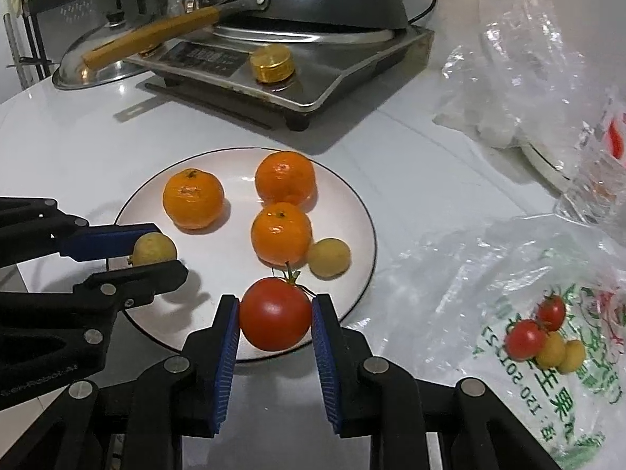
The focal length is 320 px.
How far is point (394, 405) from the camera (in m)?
0.06
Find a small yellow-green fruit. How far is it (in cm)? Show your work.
Pixel: (328, 258)
Edges: (309, 268), (349, 248)
Size in the image = √((349 - 309)² + (268 - 248)²) = 45 px
True size ≈ 2.8 cm
Depth = focal length × true size / size in the image = 320 × 2.8 / 45 = 19.9 cm
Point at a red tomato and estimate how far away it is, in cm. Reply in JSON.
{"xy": [275, 314], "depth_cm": 11.0}
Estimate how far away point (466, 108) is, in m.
0.34
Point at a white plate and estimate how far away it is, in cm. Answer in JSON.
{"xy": [348, 201], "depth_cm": 23.0}
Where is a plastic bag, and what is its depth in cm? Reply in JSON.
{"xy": [472, 295], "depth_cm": 15.7}
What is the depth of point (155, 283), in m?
0.15
